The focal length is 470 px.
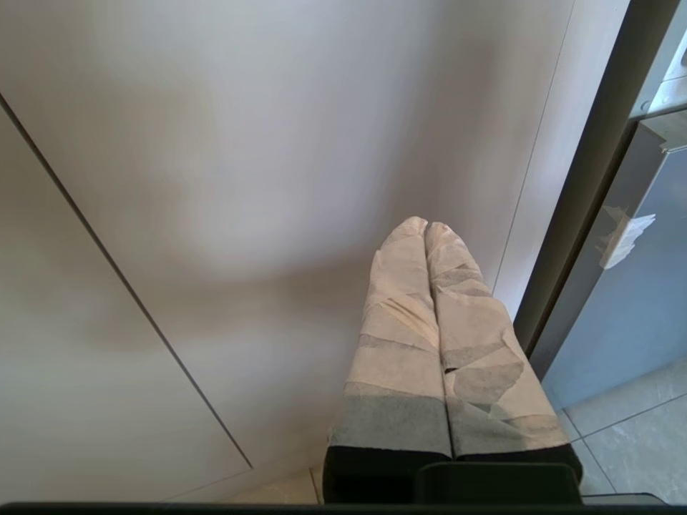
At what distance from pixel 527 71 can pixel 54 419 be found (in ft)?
2.198

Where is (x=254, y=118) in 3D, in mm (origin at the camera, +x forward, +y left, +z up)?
(395, 73, 114)

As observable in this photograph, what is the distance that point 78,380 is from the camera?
562mm

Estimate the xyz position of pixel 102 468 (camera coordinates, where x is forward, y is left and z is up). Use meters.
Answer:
(0.733, 0.362, -0.318)

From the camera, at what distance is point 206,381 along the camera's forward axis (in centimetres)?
65.0

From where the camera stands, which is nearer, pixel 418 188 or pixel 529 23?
pixel 529 23

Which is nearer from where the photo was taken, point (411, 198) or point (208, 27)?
point (208, 27)

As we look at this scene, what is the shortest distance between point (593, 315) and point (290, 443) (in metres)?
0.590

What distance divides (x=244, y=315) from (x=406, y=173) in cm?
25.6

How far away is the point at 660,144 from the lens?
477 millimetres

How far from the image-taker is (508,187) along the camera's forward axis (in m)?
0.563

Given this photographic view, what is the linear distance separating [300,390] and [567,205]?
0.493 meters

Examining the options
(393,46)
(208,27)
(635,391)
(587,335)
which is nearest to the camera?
(208,27)

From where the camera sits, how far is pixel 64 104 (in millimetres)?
343

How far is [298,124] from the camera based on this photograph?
16.16 inches

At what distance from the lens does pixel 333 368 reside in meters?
0.739

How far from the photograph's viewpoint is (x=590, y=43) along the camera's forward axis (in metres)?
0.443

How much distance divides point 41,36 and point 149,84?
6.5 cm

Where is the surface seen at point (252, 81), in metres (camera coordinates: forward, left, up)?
(0.371, 0.070, 0.136)

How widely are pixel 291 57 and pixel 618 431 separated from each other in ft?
3.661

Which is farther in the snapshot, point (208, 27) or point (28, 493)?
point (28, 493)

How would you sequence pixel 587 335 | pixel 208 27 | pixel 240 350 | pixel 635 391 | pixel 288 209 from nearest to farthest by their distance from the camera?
pixel 208 27 → pixel 288 209 → pixel 240 350 → pixel 587 335 → pixel 635 391

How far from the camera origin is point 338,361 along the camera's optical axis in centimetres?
72.7
